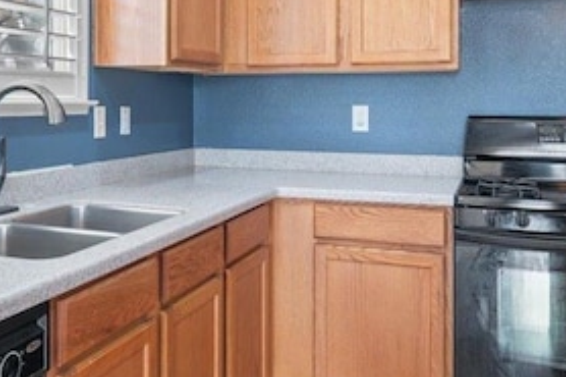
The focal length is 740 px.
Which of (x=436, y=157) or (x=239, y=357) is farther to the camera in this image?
(x=436, y=157)

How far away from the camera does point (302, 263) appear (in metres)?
2.84

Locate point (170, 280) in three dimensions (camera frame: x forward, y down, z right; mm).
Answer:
(1931, 241, -298)

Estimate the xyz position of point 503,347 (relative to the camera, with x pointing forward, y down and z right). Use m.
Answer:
(2.56, 0.54, 0.75)

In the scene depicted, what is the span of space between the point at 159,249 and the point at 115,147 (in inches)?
45.0

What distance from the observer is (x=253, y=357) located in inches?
106

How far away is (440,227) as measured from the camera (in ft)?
8.75

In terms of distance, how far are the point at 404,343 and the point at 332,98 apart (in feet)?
3.97

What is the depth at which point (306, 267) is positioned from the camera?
2835mm

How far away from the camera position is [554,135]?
3.07 meters

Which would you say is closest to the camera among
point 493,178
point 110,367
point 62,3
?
point 110,367

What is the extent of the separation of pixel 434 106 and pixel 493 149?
0.32 m

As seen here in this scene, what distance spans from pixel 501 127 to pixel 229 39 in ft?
3.96

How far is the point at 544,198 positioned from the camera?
2564 mm

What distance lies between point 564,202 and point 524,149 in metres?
0.63

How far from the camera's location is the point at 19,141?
232cm

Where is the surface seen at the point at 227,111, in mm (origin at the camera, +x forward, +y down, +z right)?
(3594, -374, -275)

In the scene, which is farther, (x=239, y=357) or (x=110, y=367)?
(x=239, y=357)

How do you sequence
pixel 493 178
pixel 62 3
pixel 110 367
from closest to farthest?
pixel 110 367
pixel 62 3
pixel 493 178

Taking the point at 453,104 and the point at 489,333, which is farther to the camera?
the point at 453,104

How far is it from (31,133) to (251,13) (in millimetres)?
1198

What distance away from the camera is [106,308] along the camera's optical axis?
5.25ft

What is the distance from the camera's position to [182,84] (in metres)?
3.50
